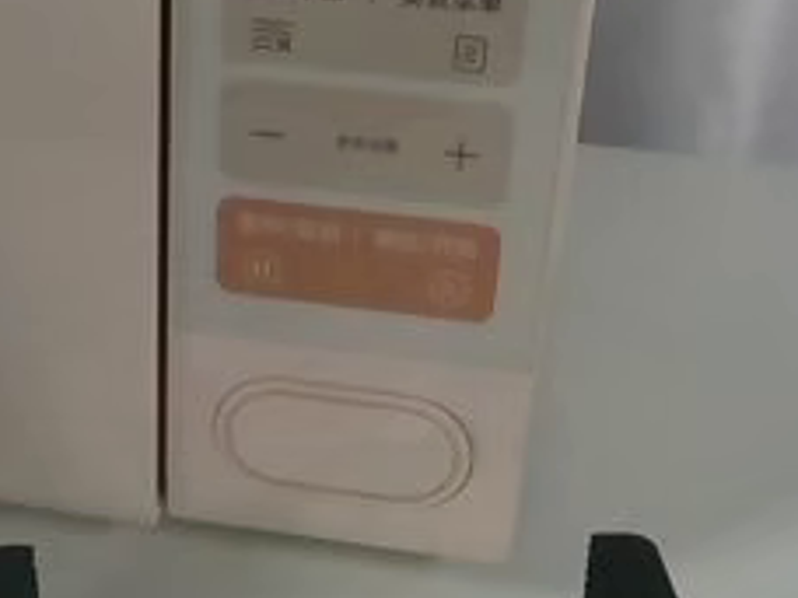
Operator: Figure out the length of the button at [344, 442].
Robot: approx. 2.2 inches
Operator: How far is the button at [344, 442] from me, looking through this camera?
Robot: approx. 12.0 inches
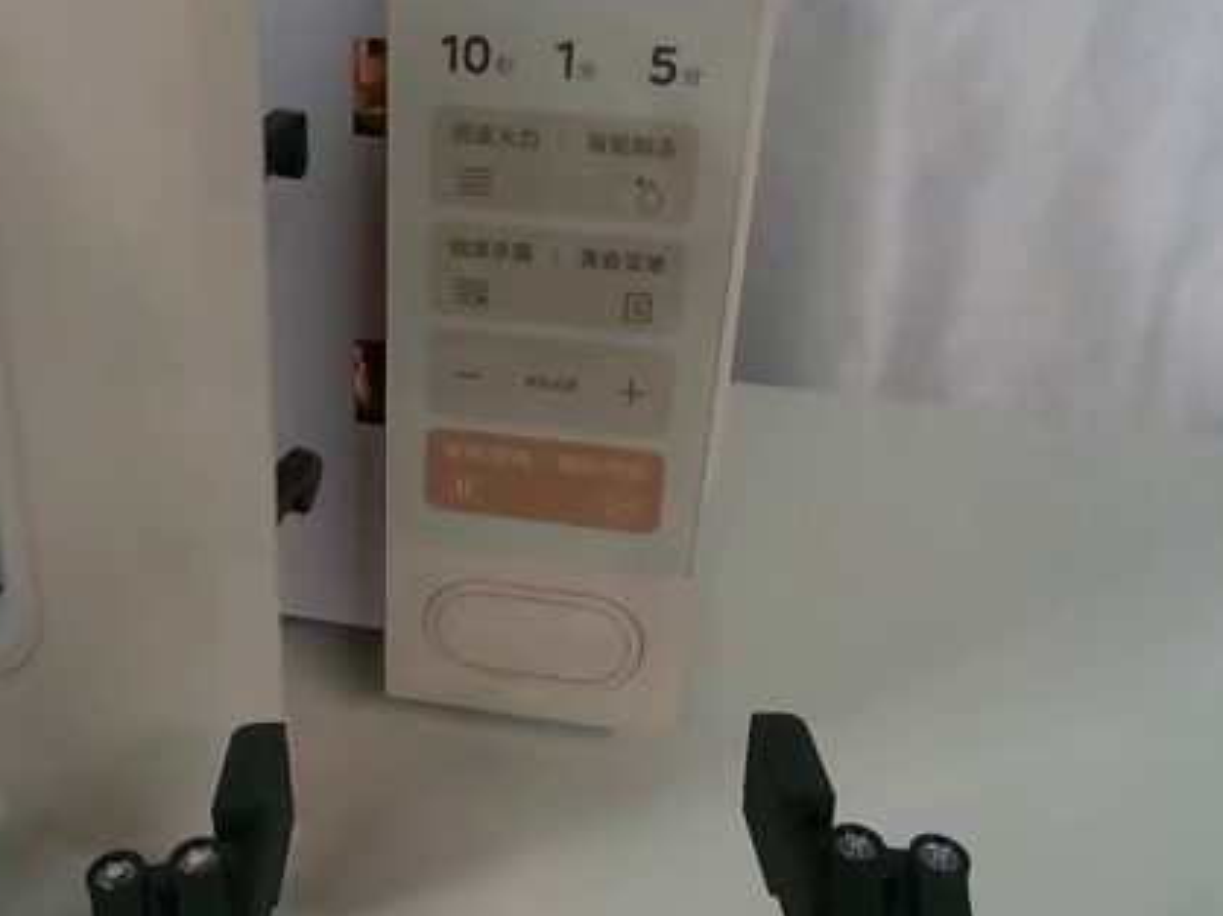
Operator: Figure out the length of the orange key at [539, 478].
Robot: approx. 2.3 inches
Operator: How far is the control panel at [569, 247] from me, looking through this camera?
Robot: approx. 10.3 inches
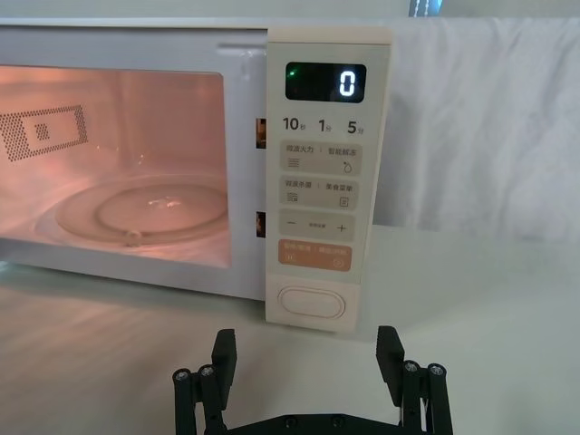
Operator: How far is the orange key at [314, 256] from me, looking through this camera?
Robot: approx. 11.2 inches
